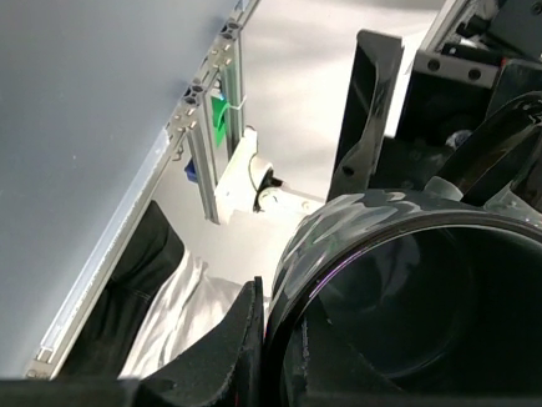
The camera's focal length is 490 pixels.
distance from camera to pixel (391, 230)? Reply in plain English.
Approximately 4.4 inches.
Estimate, in the real 3D scene, the distance from pixel (391, 230) to pixel (148, 18). Reply in plain English.
I'd say 18.1 inches.
Need depth of pixel (148, 18) from the camera. Reply in plain English.
Estimated at 19.9 inches.
